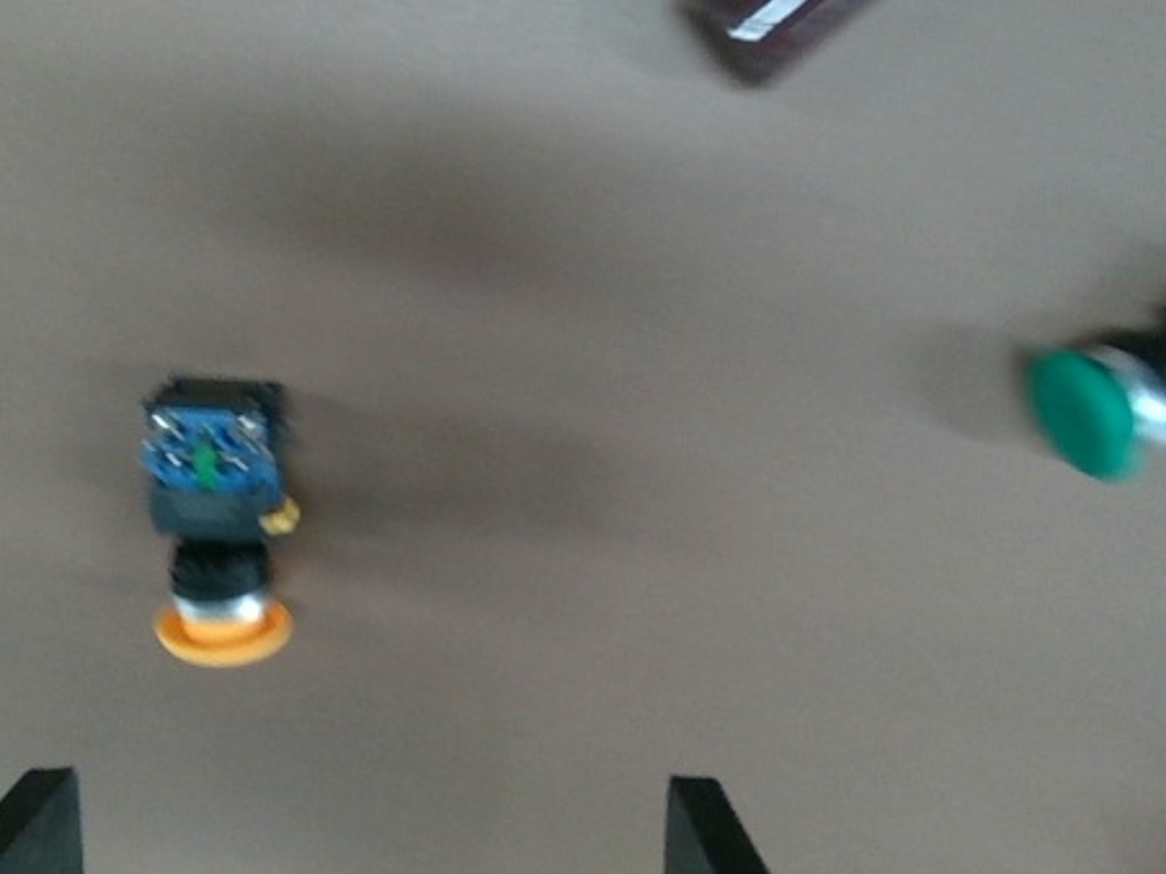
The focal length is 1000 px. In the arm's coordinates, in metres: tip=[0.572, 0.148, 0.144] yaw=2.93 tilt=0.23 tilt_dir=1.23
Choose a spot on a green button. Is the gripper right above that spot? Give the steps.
Green button: at (1087, 416)
Going straight down, the gripper lands at: (421, 466)
Gap right in the picture: about 0.180 m
Gap up in the picture: about 0.024 m
Picture right, in the arm's axes = (cos(yaw), sin(yaw)) = (cos(2.93), sin(2.93)) = (-0.978, 0.210)
Picture up, in the arm's axes = (-sin(yaw), cos(yaw)) = (-0.210, -0.978)
Move = gap right * picture right + gap up * picture up = 0.180 * (-0.978, 0.210) + 0.024 * (-0.210, -0.978) = (-0.181, 0.014) m
New position = tip + move = (0.572, 0.148) + (-0.181, 0.014) = (0.391, 0.162) m
Length of the move = sqrt((-0.181)^2 + 0.014^2) = 0.182 m
Lined up (within 0.02 m)? 0.182 >= 0.02, so no
